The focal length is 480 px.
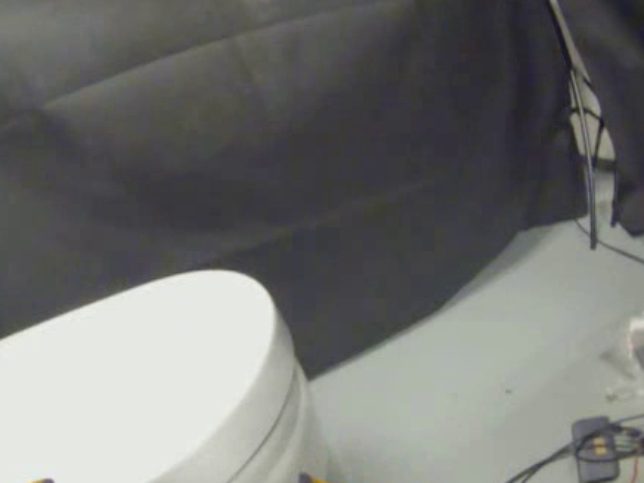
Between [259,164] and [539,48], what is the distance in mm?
676

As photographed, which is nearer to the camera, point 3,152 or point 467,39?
point 3,152

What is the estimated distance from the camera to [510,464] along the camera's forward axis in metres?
0.60

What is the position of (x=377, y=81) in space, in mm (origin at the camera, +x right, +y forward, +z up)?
(103, 749, 295)

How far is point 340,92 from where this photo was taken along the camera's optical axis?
73.5 centimetres

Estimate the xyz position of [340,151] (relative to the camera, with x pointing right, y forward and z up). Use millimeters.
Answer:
(35, 767, 165)

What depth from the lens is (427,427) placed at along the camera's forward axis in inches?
27.47

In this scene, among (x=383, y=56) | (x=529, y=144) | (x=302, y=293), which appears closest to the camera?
(x=383, y=56)

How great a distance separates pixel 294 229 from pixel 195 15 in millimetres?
415

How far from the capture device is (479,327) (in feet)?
2.93

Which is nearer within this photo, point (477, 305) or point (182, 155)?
point (182, 155)

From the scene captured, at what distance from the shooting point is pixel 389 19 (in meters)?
0.72

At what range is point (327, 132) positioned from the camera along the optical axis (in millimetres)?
748

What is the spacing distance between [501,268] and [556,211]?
0.22 metres

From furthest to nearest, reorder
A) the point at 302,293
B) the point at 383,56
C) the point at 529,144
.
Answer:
1. the point at 529,144
2. the point at 302,293
3. the point at 383,56

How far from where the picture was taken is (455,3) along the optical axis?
2.457ft

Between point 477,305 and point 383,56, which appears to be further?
point 477,305

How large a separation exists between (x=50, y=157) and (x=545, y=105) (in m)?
0.93

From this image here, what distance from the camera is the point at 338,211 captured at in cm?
80.1

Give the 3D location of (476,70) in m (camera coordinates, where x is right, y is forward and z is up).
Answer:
(0.298, 0.804, 0.357)

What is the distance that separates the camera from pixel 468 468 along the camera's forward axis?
2.002 ft

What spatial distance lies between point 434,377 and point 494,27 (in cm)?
73.4

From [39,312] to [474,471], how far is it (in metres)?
0.75
